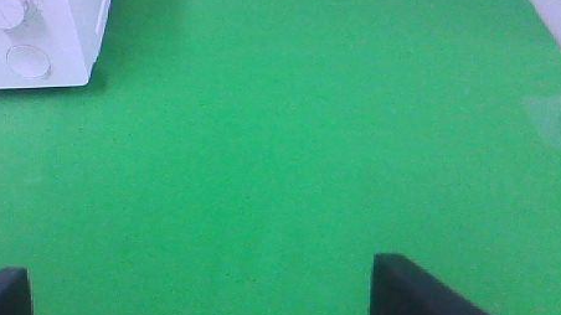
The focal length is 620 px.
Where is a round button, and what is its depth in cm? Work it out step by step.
Pixel: (31, 63)
Opposite edges: (8, 62), (50, 62)
Apparent size = 50 − 8 = 42 px
Physical size ≈ 3.5 cm
Distance from the camera = focal length × physical size / apparent size = 620 × 3.5 / 42 = 51.7 cm
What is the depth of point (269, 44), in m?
0.580
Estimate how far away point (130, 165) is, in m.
0.490
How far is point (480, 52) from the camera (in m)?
0.552
